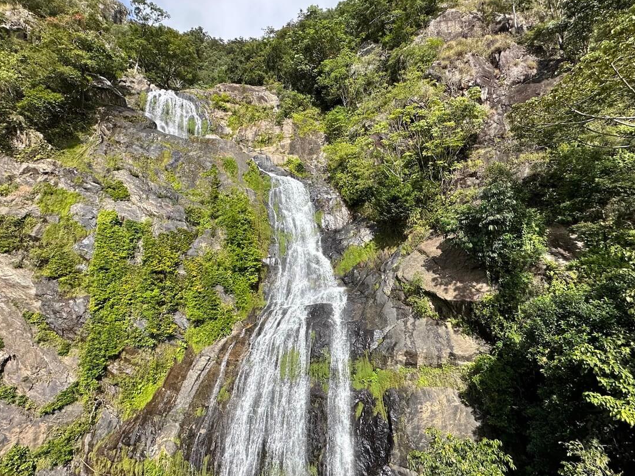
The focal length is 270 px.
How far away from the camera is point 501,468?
5854mm

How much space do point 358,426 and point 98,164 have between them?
17.0 metres

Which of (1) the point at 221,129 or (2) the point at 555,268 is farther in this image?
(1) the point at 221,129

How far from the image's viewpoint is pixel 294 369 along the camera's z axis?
35.3ft

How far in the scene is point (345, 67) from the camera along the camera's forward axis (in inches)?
1001

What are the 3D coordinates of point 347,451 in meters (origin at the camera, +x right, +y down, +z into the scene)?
(0.96, 6.76, 8.86)

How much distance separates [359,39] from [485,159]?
26796 mm

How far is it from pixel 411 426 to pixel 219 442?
21.0ft

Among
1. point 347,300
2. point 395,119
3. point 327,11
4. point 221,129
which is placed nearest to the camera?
point 347,300

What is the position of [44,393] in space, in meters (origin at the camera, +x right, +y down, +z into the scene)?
(-9.41, 5.34, 9.84)

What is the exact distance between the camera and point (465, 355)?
29.3 feet

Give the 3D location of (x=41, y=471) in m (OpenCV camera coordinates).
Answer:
(-8.66, 7.31, 9.04)

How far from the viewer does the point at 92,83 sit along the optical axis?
1783 centimetres

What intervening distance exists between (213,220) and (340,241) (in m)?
7.36

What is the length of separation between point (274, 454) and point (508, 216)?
1102cm

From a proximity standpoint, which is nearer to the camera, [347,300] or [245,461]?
[245,461]

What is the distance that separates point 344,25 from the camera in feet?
98.7

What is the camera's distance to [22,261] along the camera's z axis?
36.4ft

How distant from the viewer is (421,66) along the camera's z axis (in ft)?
61.3

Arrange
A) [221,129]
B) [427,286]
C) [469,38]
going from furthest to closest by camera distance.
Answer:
[221,129], [469,38], [427,286]

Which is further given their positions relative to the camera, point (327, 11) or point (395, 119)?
point (327, 11)

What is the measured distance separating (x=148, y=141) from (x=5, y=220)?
26.8 feet

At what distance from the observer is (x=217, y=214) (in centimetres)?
1494
